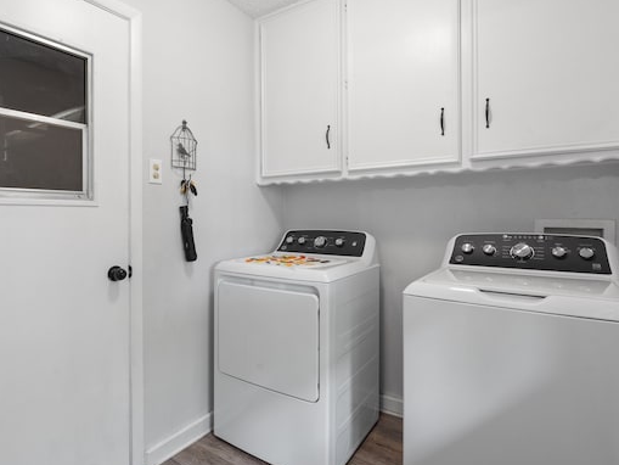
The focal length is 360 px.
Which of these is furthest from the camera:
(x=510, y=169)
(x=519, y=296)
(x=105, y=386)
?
(x=510, y=169)

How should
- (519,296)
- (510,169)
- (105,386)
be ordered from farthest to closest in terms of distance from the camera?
(510,169) → (105,386) → (519,296)

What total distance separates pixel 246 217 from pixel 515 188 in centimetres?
144

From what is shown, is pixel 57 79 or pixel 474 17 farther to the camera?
pixel 474 17

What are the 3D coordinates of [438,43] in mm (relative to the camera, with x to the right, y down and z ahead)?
(571, -846, 1645)

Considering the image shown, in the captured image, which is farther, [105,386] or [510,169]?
[510,169]

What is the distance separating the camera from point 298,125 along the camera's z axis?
2040 millimetres

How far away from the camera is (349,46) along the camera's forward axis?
185cm

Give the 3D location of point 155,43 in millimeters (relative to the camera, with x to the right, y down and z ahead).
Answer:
(-716, -872, 1613)

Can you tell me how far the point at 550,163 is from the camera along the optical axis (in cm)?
148

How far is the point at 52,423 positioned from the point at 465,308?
5.01 ft

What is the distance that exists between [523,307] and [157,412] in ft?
5.18

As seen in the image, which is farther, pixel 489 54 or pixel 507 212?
pixel 507 212

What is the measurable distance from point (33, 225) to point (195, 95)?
994 mm

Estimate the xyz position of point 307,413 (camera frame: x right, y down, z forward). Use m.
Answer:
(-0.02, 0.79, 1.55)

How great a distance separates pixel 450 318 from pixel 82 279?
4.49ft

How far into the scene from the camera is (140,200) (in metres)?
1.54

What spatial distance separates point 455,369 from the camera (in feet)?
3.94

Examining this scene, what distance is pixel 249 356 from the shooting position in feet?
5.60

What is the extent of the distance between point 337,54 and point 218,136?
2.52ft

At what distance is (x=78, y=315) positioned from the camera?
52.7 inches

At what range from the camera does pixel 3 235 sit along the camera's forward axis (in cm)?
113

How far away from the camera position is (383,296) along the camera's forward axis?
7.10 feet
